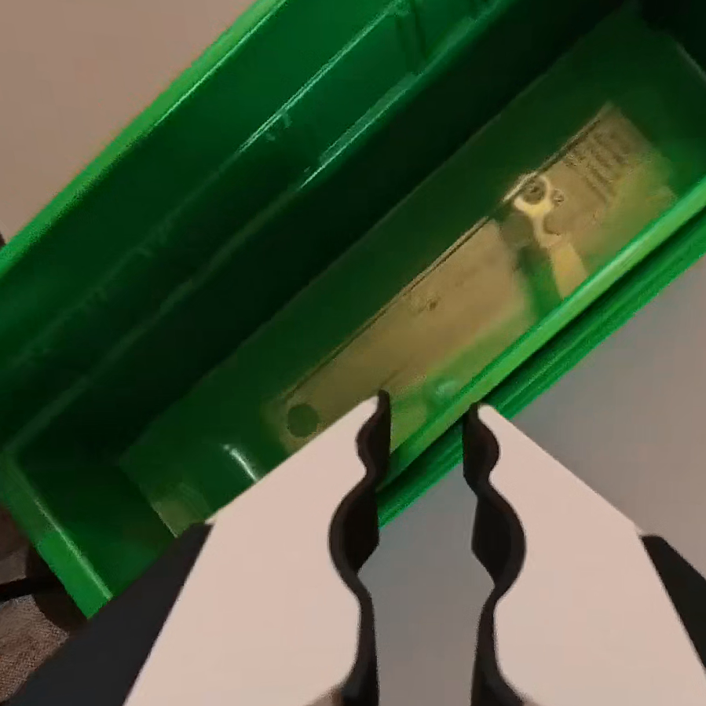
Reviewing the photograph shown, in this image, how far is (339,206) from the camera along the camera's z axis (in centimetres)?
24.5

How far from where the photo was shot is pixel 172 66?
15.45 inches

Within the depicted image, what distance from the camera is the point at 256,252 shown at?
9.27 inches

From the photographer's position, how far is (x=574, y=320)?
148 millimetres

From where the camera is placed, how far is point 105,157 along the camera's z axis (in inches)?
6.94

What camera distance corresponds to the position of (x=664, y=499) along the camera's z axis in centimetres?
28.1

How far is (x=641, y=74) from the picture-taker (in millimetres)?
252

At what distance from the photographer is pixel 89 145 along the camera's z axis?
0.402 m
